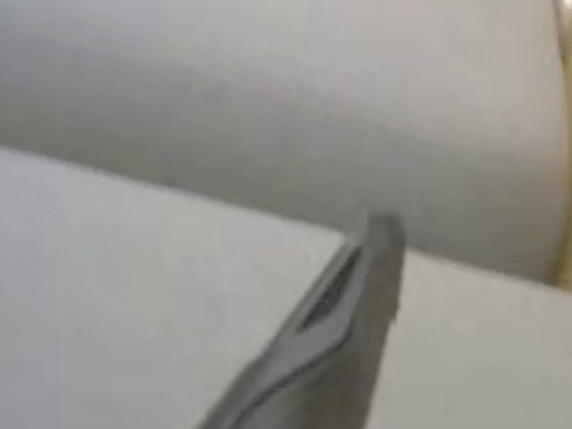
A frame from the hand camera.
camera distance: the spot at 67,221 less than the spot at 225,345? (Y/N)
N
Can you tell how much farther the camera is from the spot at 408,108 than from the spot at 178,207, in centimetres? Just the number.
15.0
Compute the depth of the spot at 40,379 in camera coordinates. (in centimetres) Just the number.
28.3
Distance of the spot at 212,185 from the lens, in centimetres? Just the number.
54.2
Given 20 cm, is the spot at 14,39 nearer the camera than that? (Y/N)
N
